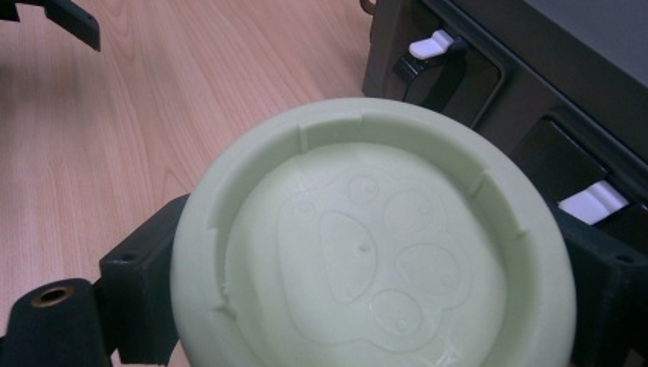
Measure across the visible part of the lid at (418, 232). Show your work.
Physical size: about 7.5 cm
Edges: (178, 232), (558, 232)
Size in the image = 558 - 178 = 380 px
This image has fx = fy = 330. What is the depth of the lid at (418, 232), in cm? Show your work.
Distance = focal length * physical size / size in the image = 330 * 7.5 / 380 = 6.5 cm
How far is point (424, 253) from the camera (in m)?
0.071
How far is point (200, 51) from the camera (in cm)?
32.5
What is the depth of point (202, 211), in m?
0.067
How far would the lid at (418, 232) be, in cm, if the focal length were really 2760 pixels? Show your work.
Distance = focal length * physical size / size in the image = 2760 * 7.5 / 380 = 54.5 cm
